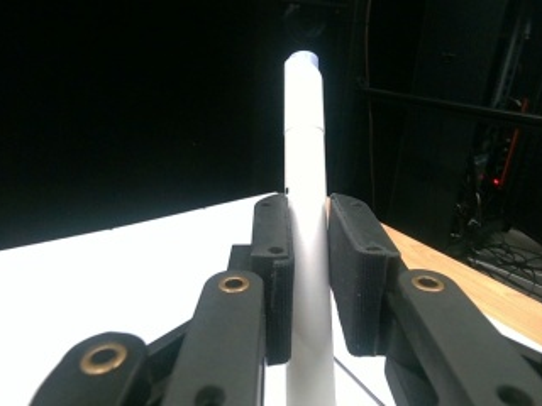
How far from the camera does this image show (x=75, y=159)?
2.281 ft

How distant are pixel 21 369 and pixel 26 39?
0.560 m

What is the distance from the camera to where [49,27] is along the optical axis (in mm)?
613

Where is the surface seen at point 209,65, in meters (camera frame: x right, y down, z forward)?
(-0.140, -0.313, 0.831)

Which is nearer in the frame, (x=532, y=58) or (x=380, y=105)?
(x=380, y=105)

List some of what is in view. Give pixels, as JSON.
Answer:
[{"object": "pen", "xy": [307, 168]}]

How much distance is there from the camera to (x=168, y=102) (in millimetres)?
786

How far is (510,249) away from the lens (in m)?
1.858

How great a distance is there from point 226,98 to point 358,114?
2.093 feet

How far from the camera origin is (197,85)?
2.696 feet

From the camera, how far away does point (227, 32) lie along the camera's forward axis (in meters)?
0.845

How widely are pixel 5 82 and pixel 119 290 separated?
47.2 cm

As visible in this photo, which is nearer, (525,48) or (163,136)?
(163,136)

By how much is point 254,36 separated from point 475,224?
1407 mm

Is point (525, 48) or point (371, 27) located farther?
point (525, 48)

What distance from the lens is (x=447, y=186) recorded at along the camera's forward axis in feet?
4.983

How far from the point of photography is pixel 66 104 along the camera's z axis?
0.658 m

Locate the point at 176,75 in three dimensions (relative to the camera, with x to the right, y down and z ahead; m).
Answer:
(-0.201, -0.273, 0.782)
